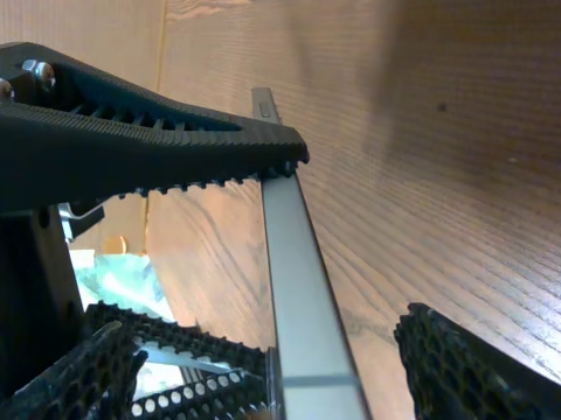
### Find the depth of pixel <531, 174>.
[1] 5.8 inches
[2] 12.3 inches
1

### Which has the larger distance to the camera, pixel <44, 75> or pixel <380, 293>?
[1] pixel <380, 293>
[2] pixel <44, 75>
1

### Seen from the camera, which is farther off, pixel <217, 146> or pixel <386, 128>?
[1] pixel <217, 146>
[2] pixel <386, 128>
2

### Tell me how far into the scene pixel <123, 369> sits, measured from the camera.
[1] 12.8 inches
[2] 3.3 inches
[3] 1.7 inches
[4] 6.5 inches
2

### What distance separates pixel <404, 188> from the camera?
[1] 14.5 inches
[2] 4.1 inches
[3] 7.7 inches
3

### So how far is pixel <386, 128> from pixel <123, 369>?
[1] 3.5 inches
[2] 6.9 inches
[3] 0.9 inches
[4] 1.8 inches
2

